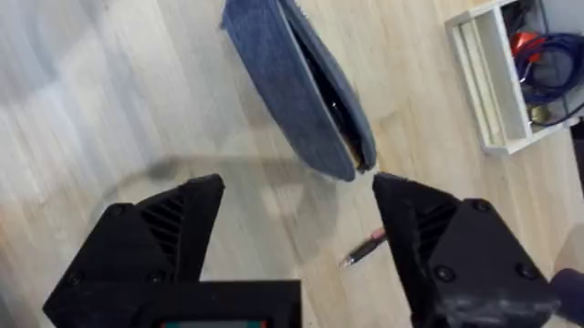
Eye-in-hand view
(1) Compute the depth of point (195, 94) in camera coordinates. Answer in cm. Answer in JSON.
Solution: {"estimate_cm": 35.0}
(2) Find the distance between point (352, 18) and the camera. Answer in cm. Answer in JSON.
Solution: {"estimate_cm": 39.1}
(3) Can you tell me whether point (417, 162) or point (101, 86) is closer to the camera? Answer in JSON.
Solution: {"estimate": "point (101, 86)"}
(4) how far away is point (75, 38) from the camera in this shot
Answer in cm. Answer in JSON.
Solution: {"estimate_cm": 31.7}
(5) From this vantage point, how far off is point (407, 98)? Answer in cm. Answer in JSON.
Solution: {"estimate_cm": 41.8}
